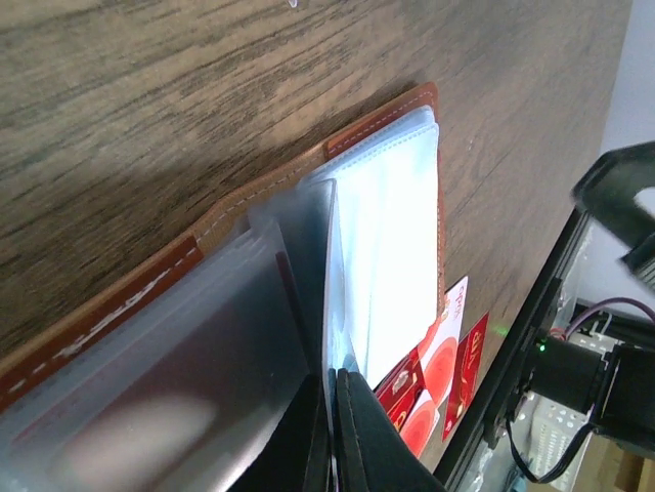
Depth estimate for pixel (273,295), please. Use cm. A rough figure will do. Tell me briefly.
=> 10 cm, roughly.
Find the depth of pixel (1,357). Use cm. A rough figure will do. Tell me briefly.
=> 6 cm, roughly.
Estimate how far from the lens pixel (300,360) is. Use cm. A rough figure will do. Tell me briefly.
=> Estimated at 11 cm.
